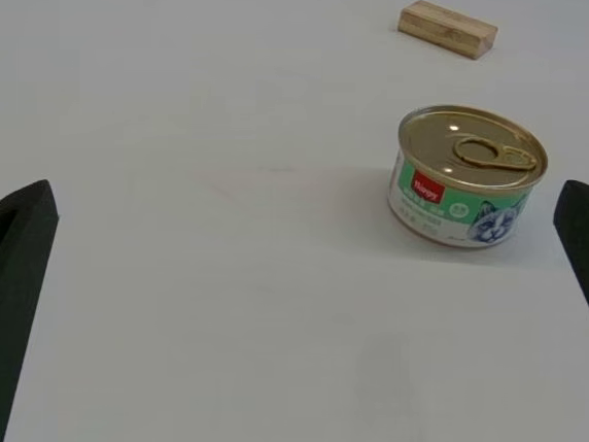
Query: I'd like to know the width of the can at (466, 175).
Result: About 2.4 in.
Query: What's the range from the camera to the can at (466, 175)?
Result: Maybe 11.4 in.
